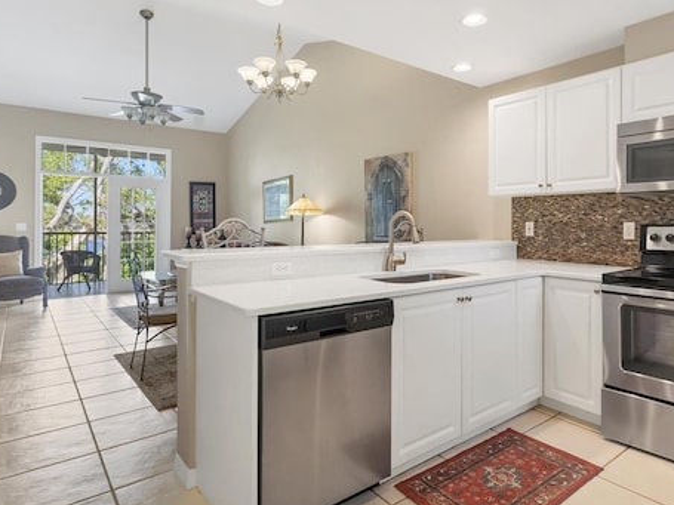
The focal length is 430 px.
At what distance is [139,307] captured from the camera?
389 cm

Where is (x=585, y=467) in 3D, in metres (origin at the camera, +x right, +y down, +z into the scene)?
(1.24, 1.06, 2.10)

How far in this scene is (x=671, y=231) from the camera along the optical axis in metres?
2.44

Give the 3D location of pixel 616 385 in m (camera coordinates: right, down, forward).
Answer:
(1.54, 0.73, 2.28)

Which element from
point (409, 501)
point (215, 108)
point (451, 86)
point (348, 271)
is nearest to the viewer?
point (409, 501)

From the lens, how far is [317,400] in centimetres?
175

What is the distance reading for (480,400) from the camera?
2357mm

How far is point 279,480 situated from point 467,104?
345cm

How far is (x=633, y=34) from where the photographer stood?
251 cm

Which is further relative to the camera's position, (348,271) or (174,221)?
(174,221)

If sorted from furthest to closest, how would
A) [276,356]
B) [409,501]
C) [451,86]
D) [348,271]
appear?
[451,86] → [348,271] → [409,501] → [276,356]

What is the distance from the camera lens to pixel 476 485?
6.62 ft

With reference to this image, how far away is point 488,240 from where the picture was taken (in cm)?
369

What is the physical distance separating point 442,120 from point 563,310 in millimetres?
2356

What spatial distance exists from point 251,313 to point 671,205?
266 cm

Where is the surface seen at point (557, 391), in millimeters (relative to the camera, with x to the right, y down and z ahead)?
(1385, 868, 2637)

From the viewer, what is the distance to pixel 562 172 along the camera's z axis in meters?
2.82

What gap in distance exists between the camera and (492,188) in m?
3.29

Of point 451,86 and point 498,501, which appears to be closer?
point 498,501

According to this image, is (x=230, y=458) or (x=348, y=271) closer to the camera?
(x=230, y=458)

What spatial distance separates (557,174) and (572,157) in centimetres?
14

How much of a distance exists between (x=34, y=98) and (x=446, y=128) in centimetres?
661

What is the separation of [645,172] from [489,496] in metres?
1.98
